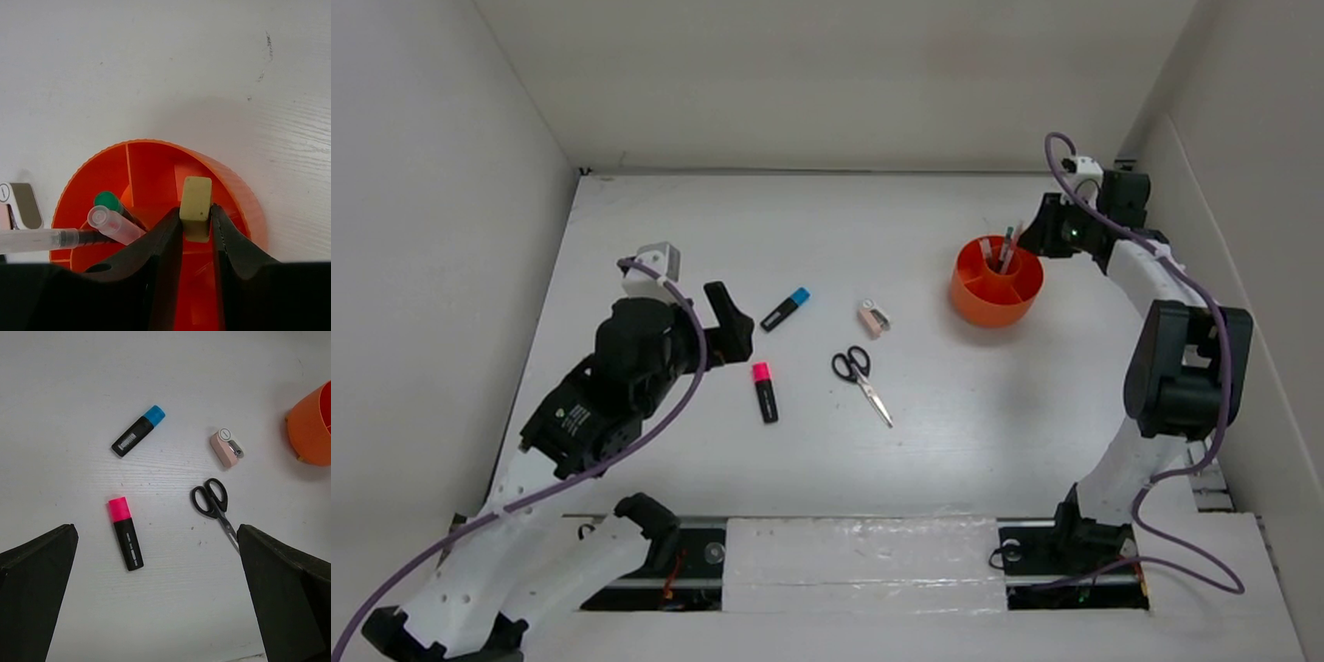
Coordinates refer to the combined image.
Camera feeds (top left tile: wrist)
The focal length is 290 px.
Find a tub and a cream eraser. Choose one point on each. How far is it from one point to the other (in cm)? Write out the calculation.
Tub: at (235, 189), depth ≈ 17.9 cm
Cream eraser: at (195, 204), depth ≈ 13.1 cm
Offset in the image plane ≈ 2.3 cm
Depth offset = 17.9 - 13.1 = 4.8 cm
Distance = √(offset in the image plane² + depth offset²) = √(2.3² + 4.8²) = 5.3 cm
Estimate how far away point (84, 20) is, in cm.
33.1
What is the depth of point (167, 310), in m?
0.110
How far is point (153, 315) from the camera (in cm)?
8.3
